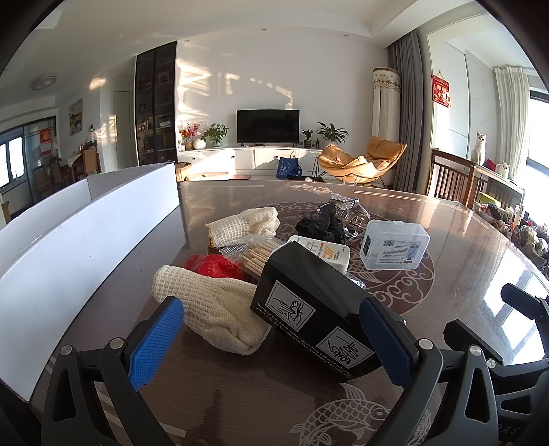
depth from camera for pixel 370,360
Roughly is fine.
10 cm.
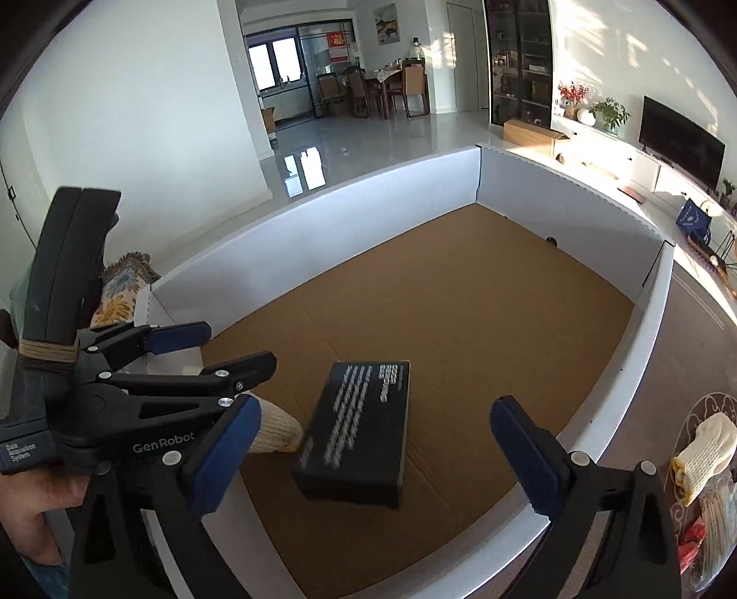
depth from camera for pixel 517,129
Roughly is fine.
208 cm.
